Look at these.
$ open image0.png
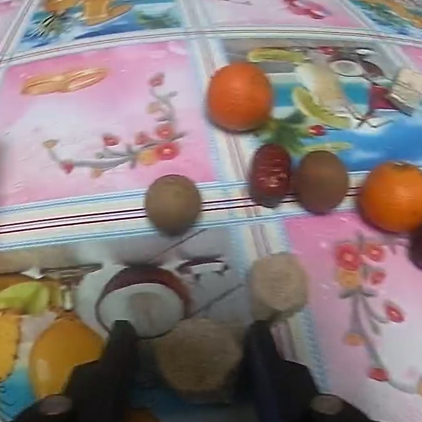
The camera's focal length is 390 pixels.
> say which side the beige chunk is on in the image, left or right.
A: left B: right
B: right
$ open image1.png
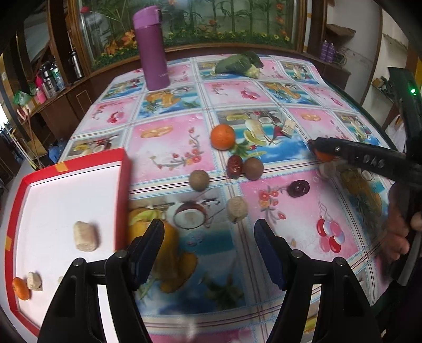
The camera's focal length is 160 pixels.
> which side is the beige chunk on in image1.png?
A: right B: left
B: left
